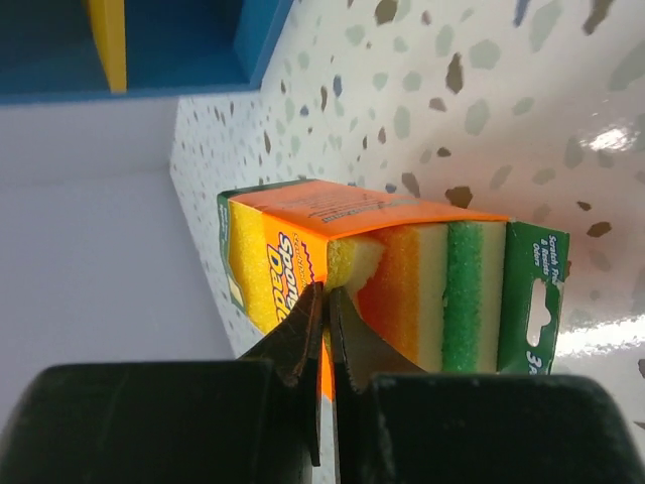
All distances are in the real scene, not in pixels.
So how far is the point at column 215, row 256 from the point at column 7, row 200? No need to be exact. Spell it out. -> four hundred thirty-eight millimetres
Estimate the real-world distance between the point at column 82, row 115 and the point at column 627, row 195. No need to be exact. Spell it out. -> seven hundred fifty-five millimetres
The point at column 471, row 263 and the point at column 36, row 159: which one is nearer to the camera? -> the point at column 471, row 263
